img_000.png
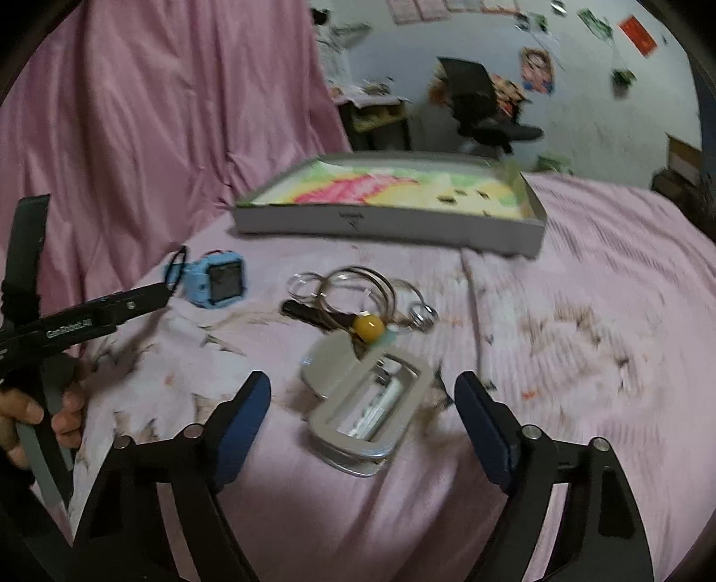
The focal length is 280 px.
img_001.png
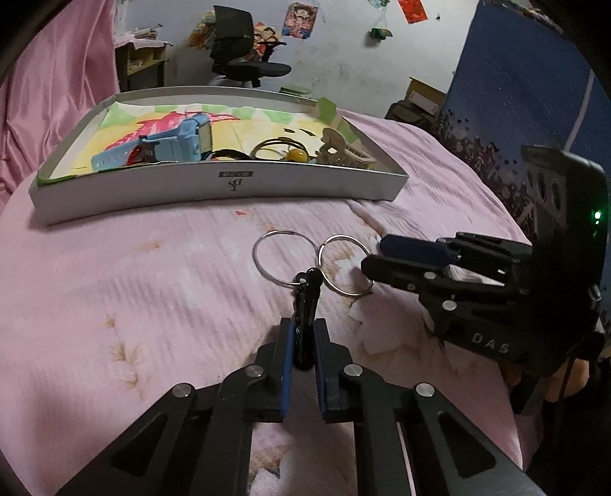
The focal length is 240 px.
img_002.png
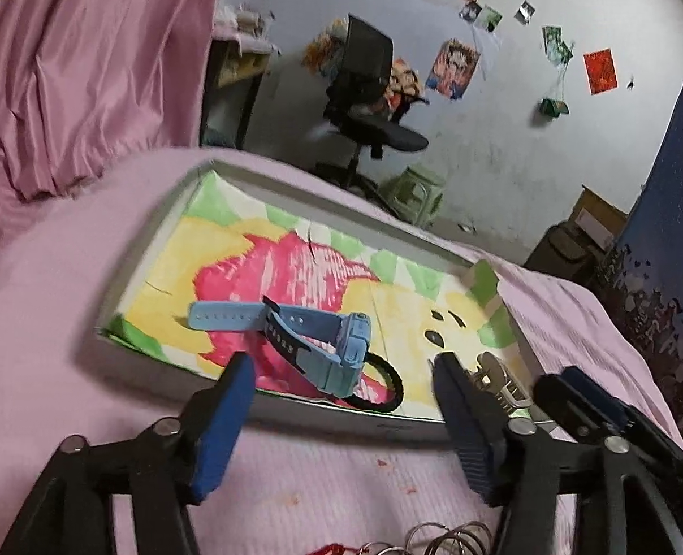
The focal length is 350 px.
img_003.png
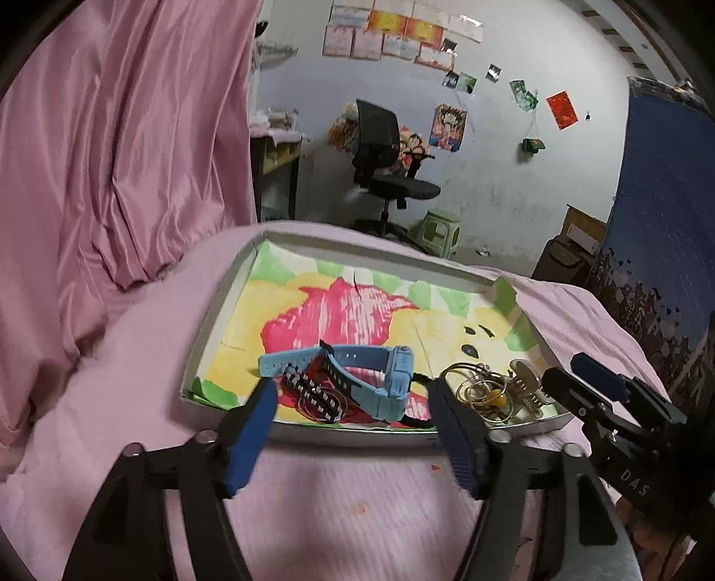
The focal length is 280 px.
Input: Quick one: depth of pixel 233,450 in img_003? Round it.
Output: Looking through the camera, pixel 233,450 in img_003 is about 6 cm away.
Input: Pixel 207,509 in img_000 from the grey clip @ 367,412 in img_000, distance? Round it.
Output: In the real scene, pixel 207,509 in img_000 and the grey clip @ 367,412 in img_000 are separated by 10 cm, point to point.
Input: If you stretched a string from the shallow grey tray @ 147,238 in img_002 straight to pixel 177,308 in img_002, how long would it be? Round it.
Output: A straight line from the shallow grey tray @ 147,238 in img_002 to pixel 177,308 in img_002 would be 5 cm long.
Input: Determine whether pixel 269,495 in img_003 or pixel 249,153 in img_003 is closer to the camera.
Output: Out of pixel 269,495 in img_003 and pixel 249,153 in img_003, closest to the camera is pixel 269,495 in img_003.
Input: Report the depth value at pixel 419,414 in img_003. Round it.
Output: Along the camera's viewing axis, pixel 419,414 in img_003 is 20 cm out.
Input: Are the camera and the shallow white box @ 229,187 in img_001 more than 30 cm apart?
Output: no
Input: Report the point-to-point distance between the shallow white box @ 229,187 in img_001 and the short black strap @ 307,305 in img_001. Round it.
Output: Taking depth into account, the shallow white box @ 229,187 in img_001 and the short black strap @ 307,305 in img_001 are 10 cm apart.
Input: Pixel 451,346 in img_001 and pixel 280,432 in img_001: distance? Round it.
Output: Taking depth into account, pixel 451,346 in img_001 and pixel 280,432 in img_001 are 13 cm apart.
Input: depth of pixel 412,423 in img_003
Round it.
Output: Measured from the camera, pixel 412,423 in img_003 is 18 cm away.
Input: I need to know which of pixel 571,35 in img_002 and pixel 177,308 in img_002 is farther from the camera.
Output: Given pixel 571,35 in img_002 and pixel 177,308 in img_002, the farther one from the lens is pixel 571,35 in img_002.
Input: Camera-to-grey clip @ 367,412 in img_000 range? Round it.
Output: Measured from the camera, the grey clip @ 367,412 in img_000 is 13 cm away.
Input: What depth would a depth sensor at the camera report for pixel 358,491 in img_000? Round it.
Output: In camera coordinates, pixel 358,491 in img_000 has a depth of 10 cm.
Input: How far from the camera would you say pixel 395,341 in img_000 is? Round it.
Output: From where the picture was taken, pixel 395,341 in img_000 is about 16 cm away.
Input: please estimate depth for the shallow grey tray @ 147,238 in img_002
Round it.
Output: The distance between the lens and the shallow grey tray @ 147,238 in img_002 is 20 cm.
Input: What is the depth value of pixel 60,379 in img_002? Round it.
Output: The estimated depth of pixel 60,379 in img_002 from the camera is 13 cm.
